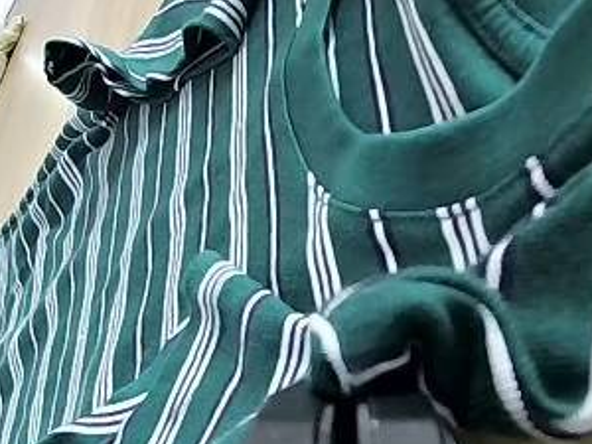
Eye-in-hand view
### what is distance of point (551, 409) to the camera
[A] 0.037 m
[B] 0.025 m
[C] 0.077 m
[D] 0.053 m
[C] 0.077 m

### So how much further back is point (502, 131) than point (417, 320), then?
[A] 0.027 m
[B] 0.015 m
[A] 0.027 m

### The cloth at (377, 350) or point (42, 399): which one is farther away from the camera?
[A] point (42, 399)
[B] the cloth at (377, 350)
[A] point (42, 399)

### How far into the scene is point (44, 409), counting from the camera?
[A] 0.143 m
[B] 0.038 m
[C] 0.073 m
[D] 0.278 m
[D] 0.278 m

### How far is point (472, 184) from me, looking through this camera?
[A] 0.189 m
[B] 0.111 m
[B] 0.111 m

### What's the range from the camera to point (577, 375)?
[A] 0.080 m
[B] 0.117 m
[A] 0.080 m

